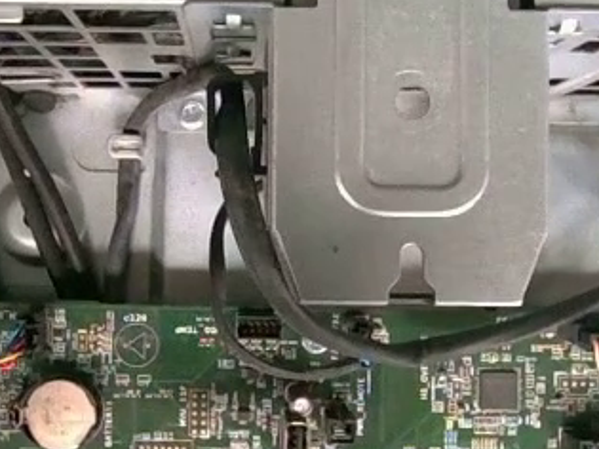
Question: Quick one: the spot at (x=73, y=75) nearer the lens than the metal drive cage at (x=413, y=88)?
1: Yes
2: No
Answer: 2: No

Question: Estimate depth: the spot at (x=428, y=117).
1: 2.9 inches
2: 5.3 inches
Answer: 2: 5.3 inches

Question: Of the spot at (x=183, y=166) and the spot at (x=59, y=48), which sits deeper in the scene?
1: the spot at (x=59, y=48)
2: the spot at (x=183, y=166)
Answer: 2: the spot at (x=183, y=166)

